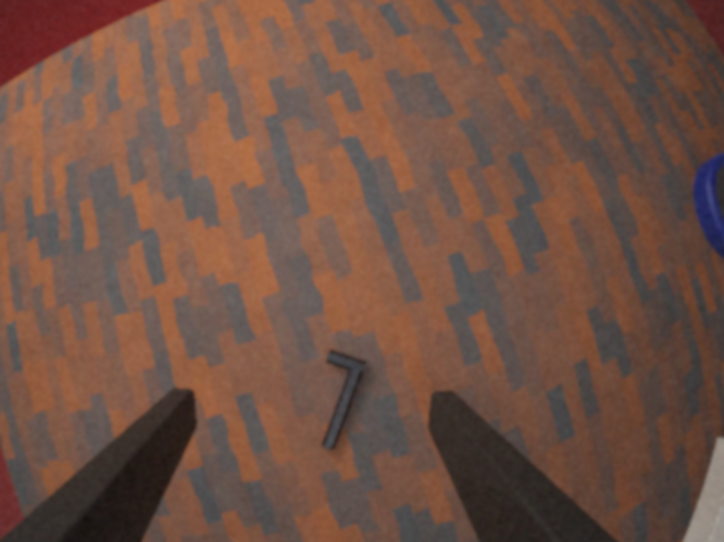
Prompt: Quick check: fingertips to the hex key at (344, 397), along the approach axis, how far? [inches]
Response: 4.4

Prompt: How far to the side of the end effector does the box at (719, 502) lie? [inches]
Response: right: 11.7

Prompt: Is the hex key at (344, 397) left or right of the gripper, and by how much? [inches]
Response: right: 0.7

Prompt: Needed: the hand-frame displacement taking the fingertips to pixel (363, 427). [inches]
Response: right: 1.2, then down: 2.5, then forward: 4.4

Prompt: What's the fingertip-to-target distance if the target is pixel (573, 210)? [inches]
Response: 9.2

